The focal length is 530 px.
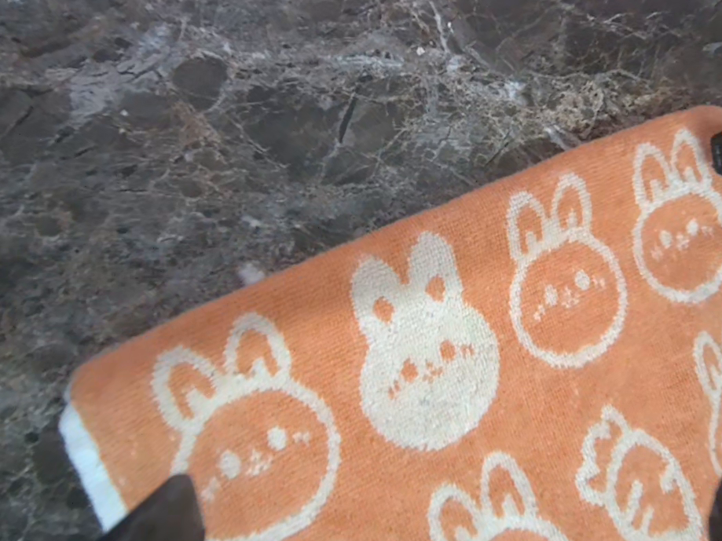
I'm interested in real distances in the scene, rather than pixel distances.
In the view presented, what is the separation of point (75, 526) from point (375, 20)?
0.580ft

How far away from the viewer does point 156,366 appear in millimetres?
175

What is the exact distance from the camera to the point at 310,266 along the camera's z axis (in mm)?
182

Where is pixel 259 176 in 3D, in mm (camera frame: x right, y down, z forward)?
(-33, -31, 185)

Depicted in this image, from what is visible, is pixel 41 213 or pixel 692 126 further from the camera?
pixel 692 126

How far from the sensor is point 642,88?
206 mm

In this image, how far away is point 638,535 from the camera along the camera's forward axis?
0.640ft

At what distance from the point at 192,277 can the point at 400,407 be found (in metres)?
0.078

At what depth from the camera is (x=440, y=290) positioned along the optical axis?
0.184 meters

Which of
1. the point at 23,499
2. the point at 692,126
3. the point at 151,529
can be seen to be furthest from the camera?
the point at 692,126

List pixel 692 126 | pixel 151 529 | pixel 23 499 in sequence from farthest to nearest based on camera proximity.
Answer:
1. pixel 692 126
2. pixel 23 499
3. pixel 151 529

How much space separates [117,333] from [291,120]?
0.082 meters

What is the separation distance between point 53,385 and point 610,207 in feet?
0.631

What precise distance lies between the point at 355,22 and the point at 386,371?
11.8cm

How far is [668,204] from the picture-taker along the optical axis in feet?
0.642

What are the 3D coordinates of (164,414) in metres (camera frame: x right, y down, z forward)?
(-0.056, 0.038, 0.175)

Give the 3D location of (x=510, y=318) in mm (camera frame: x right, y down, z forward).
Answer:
(55, 16, 188)

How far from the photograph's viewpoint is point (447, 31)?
0.194 meters

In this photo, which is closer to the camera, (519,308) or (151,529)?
(151,529)

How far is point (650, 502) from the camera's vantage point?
0.196 m

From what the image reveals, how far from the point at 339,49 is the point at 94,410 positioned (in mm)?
131

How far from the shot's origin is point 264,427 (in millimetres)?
178

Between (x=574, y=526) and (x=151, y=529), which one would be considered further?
(x=574, y=526)
